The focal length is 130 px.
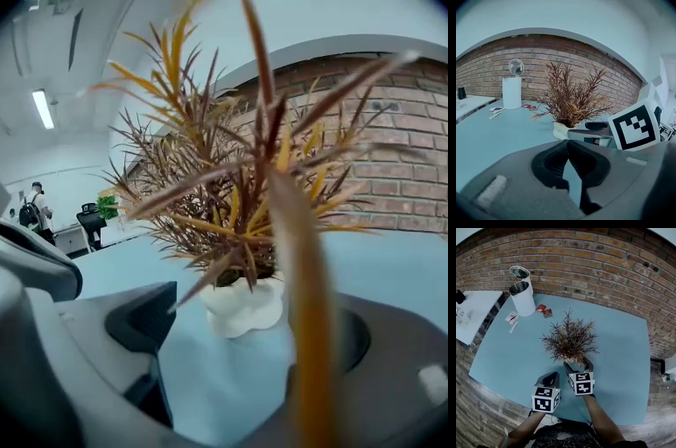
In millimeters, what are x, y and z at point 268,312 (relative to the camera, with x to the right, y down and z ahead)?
(48, 97, 125)

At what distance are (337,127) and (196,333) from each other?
25.74 inches

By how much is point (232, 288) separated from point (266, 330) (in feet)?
0.273

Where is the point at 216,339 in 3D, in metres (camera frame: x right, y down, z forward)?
(-0.010, 0.135, 0.127)

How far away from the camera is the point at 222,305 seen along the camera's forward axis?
116mm

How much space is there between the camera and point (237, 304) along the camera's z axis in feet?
0.410

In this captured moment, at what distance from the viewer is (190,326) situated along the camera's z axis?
0.483ft

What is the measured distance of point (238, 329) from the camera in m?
0.124

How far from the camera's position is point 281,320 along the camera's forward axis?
5.36 inches

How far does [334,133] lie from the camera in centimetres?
31.6

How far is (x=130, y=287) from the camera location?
0.229 metres

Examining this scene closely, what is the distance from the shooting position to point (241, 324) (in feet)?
0.404

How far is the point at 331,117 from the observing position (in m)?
0.303

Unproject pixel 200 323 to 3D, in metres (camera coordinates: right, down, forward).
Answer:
(-0.033, 0.132, 0.151)

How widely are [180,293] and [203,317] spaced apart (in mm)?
70
